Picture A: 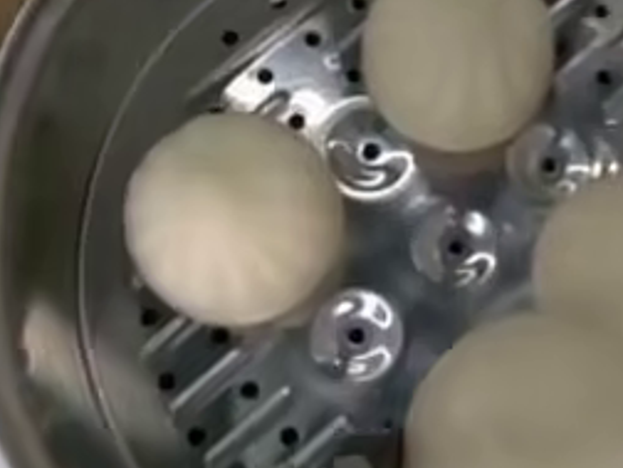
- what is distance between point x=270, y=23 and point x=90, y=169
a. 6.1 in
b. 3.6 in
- b
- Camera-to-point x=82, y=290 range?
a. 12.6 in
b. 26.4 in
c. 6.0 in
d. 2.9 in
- a
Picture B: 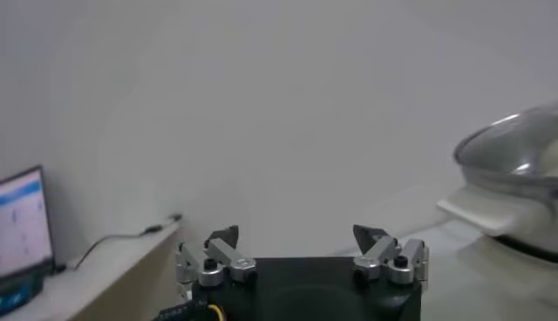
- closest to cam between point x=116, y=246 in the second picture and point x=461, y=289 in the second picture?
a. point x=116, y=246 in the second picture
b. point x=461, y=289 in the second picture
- b
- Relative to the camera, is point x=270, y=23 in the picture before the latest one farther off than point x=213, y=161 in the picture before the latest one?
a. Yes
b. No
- a
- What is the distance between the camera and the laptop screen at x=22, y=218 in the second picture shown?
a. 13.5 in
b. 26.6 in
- b
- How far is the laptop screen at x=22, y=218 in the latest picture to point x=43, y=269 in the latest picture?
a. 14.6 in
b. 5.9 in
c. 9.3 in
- b
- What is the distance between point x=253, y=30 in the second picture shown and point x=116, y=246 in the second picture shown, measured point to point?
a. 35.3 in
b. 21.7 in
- b
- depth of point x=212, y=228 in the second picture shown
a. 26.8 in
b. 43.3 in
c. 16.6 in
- a
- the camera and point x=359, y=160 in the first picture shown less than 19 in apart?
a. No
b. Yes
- b
